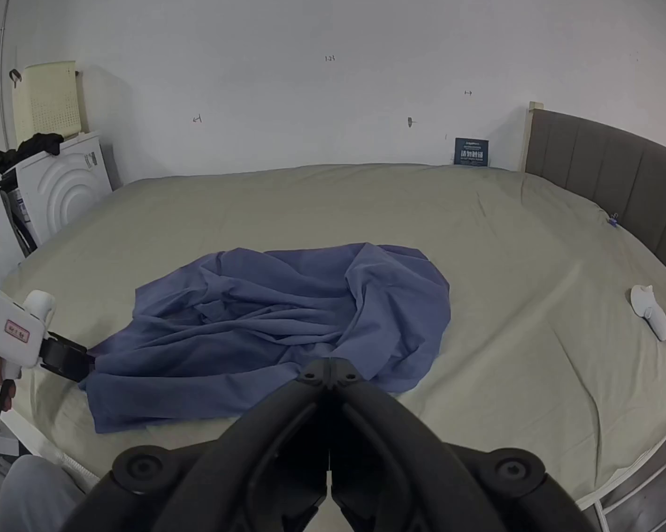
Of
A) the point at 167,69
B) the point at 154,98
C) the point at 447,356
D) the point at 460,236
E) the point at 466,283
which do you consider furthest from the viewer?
the point at 154,98

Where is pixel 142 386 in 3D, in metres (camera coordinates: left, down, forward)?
(0.218, 0.145, 0.238)

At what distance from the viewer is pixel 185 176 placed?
3.509 ft

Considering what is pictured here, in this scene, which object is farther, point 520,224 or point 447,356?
point 520,224

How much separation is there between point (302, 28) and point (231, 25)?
1.068 feet

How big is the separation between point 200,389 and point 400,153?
1.149 m

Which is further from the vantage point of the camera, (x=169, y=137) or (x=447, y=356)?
(x=169, y=137)

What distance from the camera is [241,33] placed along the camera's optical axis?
0.799 metres

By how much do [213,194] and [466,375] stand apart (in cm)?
85.8

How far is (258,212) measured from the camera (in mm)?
666

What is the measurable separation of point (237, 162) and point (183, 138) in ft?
1.049

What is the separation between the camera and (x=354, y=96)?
0.964 meters

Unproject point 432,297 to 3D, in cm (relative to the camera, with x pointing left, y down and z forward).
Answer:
(-13.4, 4.4, 34.3)

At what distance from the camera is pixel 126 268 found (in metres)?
0.471

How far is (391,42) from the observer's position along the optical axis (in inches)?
32.20

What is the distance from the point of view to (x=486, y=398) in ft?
0.804

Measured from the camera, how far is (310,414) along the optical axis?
77mm

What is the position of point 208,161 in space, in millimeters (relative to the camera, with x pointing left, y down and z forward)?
(609, -503, 1141)

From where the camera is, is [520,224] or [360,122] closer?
[520,224]

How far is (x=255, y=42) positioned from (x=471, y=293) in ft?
3.973

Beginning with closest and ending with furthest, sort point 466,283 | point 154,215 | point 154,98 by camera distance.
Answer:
point 466,283 < point 154,215 < point 154,98

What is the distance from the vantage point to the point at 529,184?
2.585 ft

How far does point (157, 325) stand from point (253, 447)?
1.168ft
